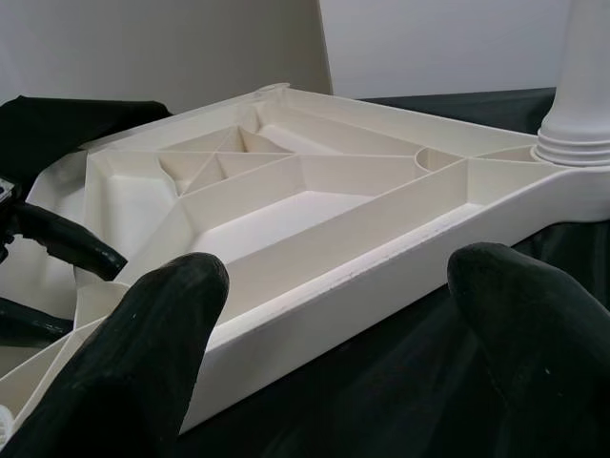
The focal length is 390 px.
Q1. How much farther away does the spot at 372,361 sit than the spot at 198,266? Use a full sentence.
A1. Measured from the camera, the spot at 372,361 sits behind the spot at 198,266 by 6.3 cm.

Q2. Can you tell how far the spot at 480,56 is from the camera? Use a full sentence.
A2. Relative to the camera, the spot at 480,56 sits at a depth of 42.6 cm.

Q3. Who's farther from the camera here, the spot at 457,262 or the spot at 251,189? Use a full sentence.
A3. Ranking the spot at 457,262 and the spot at 251,189 by depth, the farther comes out as the spot at 251,189.

